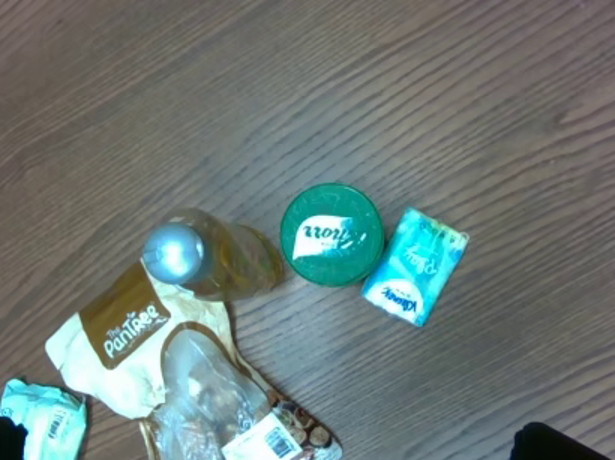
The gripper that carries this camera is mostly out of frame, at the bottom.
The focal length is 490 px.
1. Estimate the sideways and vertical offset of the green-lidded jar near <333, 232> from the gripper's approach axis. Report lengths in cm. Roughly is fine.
right by 3 and down by 3
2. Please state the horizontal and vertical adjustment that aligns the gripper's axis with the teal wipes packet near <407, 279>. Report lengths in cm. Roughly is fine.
right by 9 and down by 8
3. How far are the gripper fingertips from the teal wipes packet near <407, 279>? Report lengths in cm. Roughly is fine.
27
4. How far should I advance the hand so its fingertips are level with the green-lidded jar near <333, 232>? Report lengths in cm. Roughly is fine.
21
